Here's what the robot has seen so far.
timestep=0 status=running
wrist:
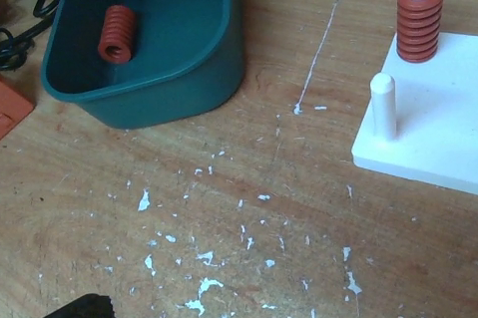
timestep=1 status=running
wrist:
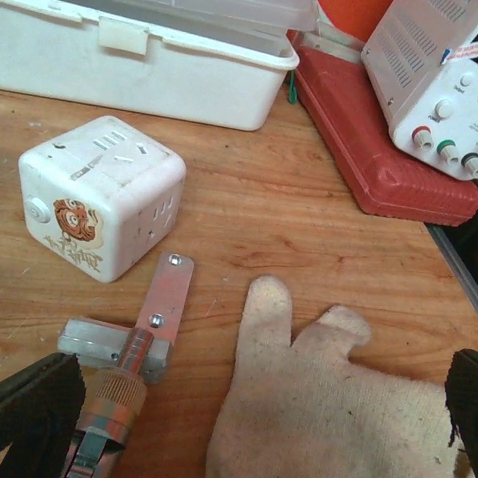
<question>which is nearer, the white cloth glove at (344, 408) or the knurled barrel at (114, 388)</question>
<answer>knurled barrel</answer>
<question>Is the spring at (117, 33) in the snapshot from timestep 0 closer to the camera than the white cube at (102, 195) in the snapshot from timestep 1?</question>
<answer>No</answer>
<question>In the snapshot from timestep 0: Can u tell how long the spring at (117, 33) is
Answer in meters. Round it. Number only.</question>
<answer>0.06</answer>
